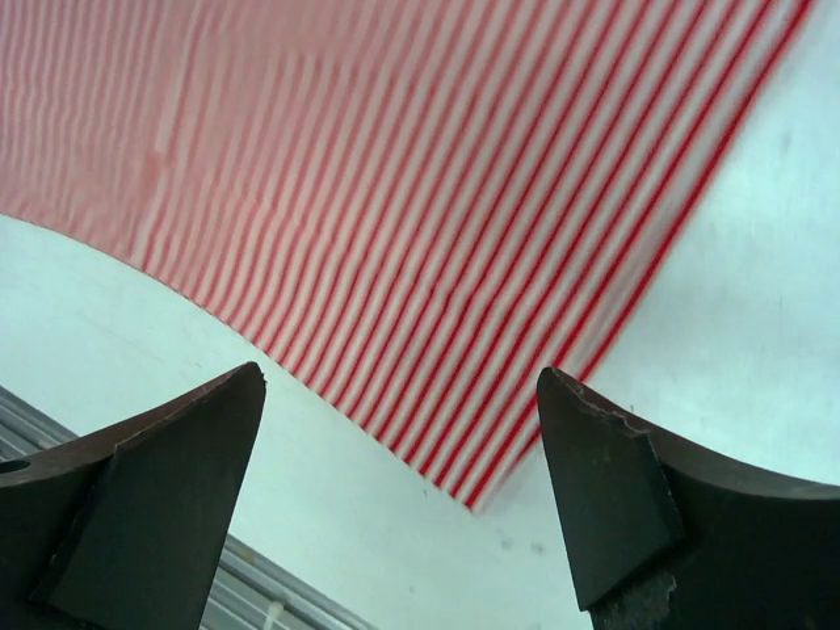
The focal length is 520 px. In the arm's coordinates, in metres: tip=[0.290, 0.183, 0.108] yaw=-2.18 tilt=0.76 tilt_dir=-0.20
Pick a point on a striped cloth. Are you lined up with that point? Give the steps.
Striped cloth: pixel (429, 197)
Where the gripper would land if lowered straight down: (482, 318)
Offset right in the image ≈ -0.026 m
Offset up in the image ≈ 0.055 m
Image right, in the arm's axes = (cos(yaw), sin(yaw)) = (cos(-2.18), sin(-2.18)) = (-0.572, -0.820)
Image up, in the arm's axes = (-sin(yaw), cos(yaw)) = (0.820, -0.572)
Move = offset right × image right + offset up × image up = -0.026 × (-0.572, -0.820) + 0.055 × (0.820, -0.572) = (0.060, -0.010) m
Target = tip + move = (0.290, 0.183) + (0.060, -0.010) = (0.350, 0.173) m
Length of the move = √(0.060² + (-0.010)²) = 0.061 m
Lined up (within 0.02 m)? 0.061 ≥ 0.02, so no
